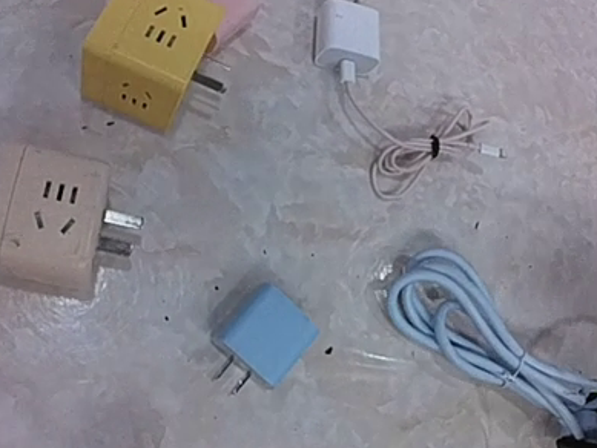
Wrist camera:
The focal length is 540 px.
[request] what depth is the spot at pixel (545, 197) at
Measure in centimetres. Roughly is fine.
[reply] 42
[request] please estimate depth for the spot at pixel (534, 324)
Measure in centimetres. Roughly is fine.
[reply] 39
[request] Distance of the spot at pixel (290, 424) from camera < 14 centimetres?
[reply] No
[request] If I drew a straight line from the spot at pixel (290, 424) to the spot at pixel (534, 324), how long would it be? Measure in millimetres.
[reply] 211
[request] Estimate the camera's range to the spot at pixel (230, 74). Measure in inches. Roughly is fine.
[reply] 13
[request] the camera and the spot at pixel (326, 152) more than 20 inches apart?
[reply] No
